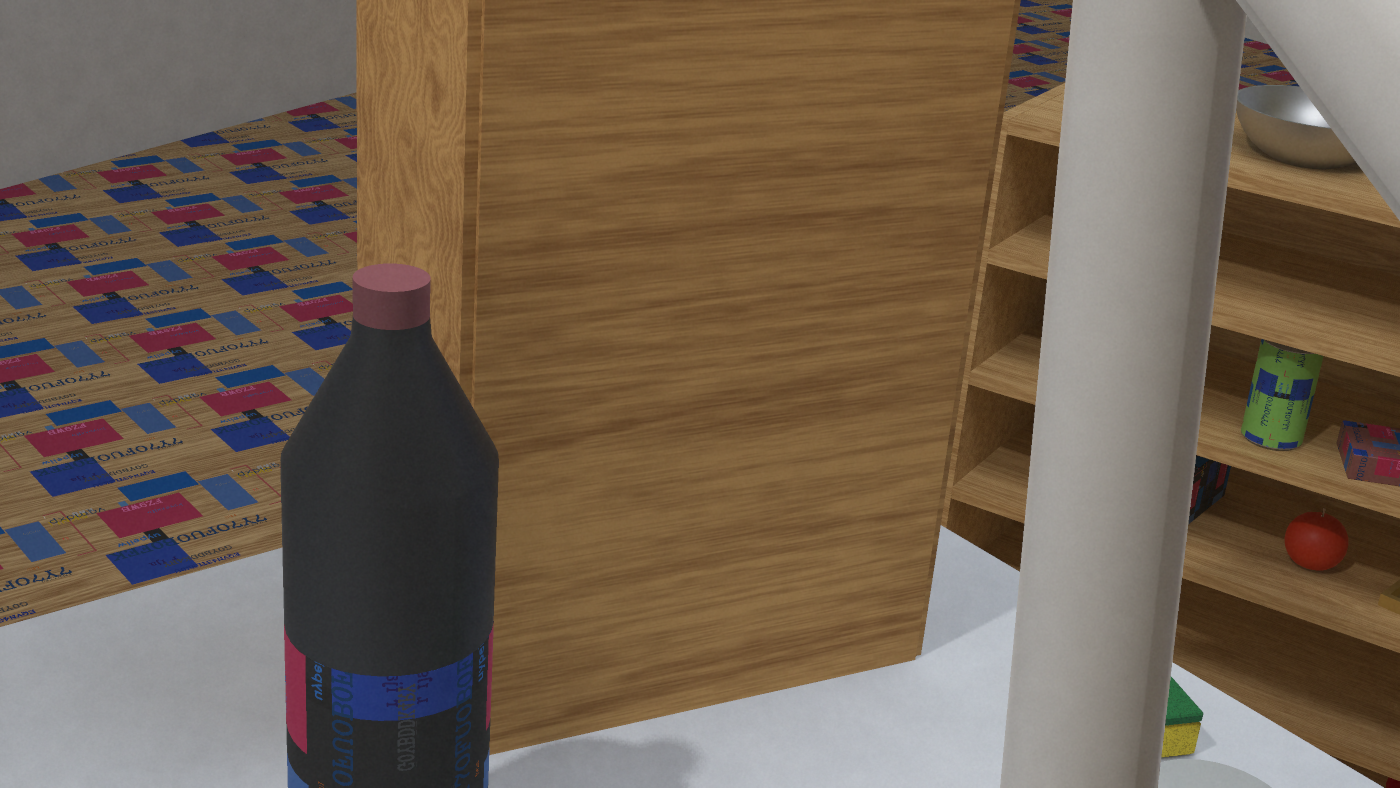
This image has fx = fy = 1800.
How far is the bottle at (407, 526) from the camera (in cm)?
71.5
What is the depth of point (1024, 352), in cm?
214.8
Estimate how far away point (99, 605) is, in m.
1.04
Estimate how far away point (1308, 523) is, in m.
2.00
